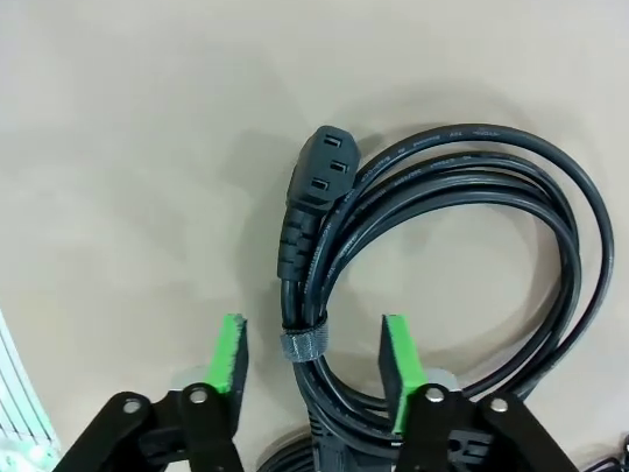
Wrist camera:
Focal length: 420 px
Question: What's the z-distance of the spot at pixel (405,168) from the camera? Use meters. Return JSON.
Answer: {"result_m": 0.161}

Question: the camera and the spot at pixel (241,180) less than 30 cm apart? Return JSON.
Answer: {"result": true}

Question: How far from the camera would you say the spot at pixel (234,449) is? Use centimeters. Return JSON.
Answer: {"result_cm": 8.5}

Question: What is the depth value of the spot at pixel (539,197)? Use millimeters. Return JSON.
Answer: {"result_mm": 162}

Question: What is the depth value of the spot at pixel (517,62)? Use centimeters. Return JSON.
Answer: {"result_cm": 15.0}

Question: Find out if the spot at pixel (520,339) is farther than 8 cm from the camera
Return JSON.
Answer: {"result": true}

